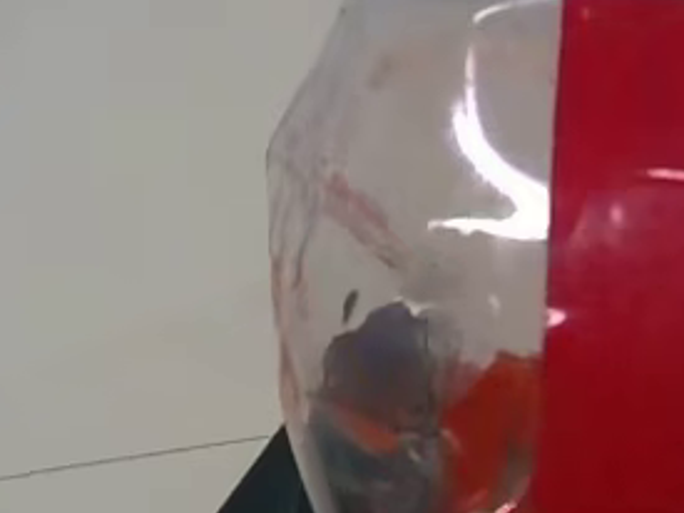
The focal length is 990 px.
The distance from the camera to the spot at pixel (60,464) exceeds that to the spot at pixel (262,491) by 6.5 in.
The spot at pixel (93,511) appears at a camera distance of 8.9 in.
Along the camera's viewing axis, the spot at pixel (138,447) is 9.4 in out.
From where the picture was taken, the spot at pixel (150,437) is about 9.4 in away.
